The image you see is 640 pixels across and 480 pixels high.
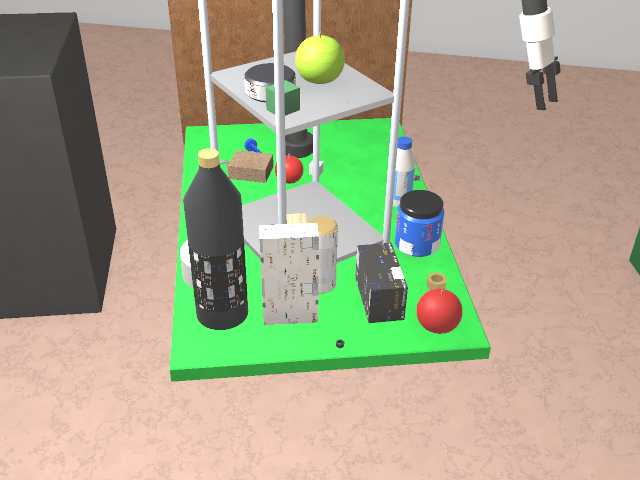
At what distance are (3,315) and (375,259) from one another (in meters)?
1.679

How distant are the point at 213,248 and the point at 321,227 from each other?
0.656 ft

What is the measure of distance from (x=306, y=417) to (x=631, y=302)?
1.226 m

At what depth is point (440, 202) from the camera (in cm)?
139.1

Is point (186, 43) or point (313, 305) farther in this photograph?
point (186, 43)

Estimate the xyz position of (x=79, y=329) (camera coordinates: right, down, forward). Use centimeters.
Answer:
(-78.6, 29.2, 249.0)

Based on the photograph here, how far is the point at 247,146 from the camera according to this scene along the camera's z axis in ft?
5.636

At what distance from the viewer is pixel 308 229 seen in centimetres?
118.4

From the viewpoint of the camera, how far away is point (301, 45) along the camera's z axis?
127.2cm

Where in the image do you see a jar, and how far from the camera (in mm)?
[419, 223], 1373 mm

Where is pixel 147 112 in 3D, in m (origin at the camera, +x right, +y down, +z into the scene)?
(-0.840, -0.621, 3.710)

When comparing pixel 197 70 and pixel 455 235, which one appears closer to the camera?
pixel 197 70

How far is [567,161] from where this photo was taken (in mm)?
3380

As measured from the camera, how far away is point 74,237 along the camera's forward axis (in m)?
2.360

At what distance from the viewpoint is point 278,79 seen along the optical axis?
111.4 cm

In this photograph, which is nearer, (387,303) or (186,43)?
(387,303)

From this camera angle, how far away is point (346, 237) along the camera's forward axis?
1.454 meters

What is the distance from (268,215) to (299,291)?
31.3 cm
